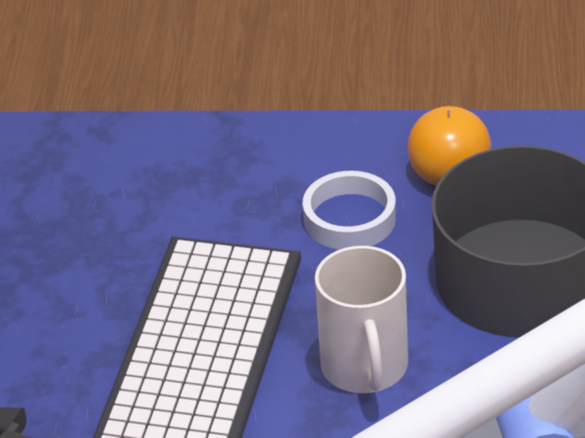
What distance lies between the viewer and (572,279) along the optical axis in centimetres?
234.1

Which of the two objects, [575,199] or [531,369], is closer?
[531,369]

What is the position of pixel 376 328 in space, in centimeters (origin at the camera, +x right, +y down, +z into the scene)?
(7.5, 9.8, 226.6)

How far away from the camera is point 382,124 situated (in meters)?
2.623

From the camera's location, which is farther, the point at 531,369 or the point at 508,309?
the point at 508,309

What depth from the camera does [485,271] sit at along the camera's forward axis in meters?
2.332

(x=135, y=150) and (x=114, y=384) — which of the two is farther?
(x=135, y=150)

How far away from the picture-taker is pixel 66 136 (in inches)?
103.73

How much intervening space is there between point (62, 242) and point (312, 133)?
0.292 m

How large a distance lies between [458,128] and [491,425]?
0.366 m

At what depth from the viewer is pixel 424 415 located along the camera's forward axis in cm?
187.4

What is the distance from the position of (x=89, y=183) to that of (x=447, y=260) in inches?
16.32

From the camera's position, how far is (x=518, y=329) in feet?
7.779

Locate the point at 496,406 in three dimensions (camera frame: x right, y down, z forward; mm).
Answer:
(152, 140, 1891)

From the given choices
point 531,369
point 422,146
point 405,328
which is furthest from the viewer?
point 422,146

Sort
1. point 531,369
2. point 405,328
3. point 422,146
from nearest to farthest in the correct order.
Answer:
point 531,369 < point 405,328 < point 422,146

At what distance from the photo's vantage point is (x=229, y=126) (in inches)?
103.65

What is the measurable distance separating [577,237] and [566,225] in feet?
0.055

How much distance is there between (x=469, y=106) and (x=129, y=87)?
20.77 inches

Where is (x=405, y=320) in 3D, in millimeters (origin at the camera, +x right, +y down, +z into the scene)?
(103, 92, 2315)

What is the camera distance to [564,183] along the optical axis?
244.8 cm

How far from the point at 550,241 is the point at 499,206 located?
0.061 metres

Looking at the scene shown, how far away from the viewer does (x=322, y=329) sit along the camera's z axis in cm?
231.3
